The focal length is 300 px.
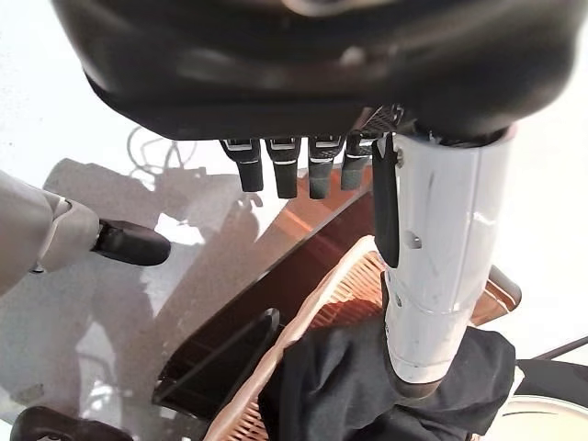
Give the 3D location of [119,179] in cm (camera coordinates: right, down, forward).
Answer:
(-30.2, -6.2, 49.5)

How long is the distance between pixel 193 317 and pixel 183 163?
0.922ft

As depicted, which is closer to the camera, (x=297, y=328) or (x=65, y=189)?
(x=297, y=328)

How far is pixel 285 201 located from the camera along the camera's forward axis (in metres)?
0.631

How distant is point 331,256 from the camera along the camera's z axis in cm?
33.9

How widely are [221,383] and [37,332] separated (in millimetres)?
302

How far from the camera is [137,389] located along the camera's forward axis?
49.4cm

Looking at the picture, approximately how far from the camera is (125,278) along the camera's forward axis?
49.7cm

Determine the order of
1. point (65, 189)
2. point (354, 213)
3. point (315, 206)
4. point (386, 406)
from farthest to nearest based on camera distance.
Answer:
1. point (315, 206)
2. point (65, 189)
3. point (354, 213)
4. point (386, 406)

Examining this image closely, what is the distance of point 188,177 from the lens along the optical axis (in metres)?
0.545

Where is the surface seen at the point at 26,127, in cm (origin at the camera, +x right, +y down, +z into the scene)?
(-41.1, -13.4, 44.2)

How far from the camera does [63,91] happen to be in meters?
0.463

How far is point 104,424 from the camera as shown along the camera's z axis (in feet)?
1.525

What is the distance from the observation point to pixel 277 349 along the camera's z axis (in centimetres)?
21.8

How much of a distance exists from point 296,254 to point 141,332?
0.334 meters

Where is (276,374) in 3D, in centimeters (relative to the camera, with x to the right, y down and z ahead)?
(-1.8, 11.2, 21.1)

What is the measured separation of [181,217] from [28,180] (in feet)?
0.719

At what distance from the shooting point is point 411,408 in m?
0.243

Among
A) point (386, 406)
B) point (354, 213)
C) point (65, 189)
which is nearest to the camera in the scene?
point (386, 406)

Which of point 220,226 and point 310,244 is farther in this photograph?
point 220,226

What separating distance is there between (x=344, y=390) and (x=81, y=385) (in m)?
0.478

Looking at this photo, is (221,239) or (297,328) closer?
(297,328)

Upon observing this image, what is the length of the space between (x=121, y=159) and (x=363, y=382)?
49.8cm
